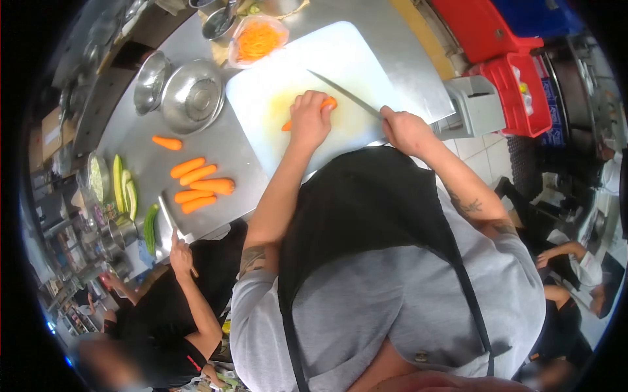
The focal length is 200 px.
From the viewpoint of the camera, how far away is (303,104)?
15.69 inches

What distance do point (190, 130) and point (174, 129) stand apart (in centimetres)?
6.9

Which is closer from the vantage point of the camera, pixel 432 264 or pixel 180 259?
pixel 432 264

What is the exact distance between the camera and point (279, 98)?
44.2 centimetres

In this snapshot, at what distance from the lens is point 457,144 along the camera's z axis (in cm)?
124.6

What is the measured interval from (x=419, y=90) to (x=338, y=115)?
23.9cm

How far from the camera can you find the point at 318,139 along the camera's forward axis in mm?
404

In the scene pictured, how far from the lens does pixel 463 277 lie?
0.510ft

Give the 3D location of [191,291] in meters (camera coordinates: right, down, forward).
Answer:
(-0.445, 0.319, 0.481)

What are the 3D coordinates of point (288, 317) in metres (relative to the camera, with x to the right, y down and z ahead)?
(-0.042, 0.128, 0.176)

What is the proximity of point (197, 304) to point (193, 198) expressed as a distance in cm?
34.8

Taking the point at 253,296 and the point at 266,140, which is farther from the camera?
the point at 266,140

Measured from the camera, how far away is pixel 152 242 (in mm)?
584

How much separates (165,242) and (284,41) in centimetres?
84.8

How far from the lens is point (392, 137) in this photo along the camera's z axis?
0.377m

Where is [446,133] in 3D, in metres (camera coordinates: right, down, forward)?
(0.715, -0.364, 1.032)

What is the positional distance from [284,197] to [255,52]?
38.2 centimetres

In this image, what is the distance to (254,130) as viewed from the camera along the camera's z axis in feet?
1.572

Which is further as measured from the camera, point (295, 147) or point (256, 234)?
point (295, 147)

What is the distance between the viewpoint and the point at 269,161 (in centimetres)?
50.4

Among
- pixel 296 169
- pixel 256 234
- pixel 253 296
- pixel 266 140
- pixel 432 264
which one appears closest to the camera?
pixel 432 264

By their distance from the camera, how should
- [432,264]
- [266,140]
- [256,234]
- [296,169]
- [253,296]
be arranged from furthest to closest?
1. [266,140]
2. [296,169]
3. [256,234]
4. [253,296]
5. [432,264]

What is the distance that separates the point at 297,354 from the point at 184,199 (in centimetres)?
60.7
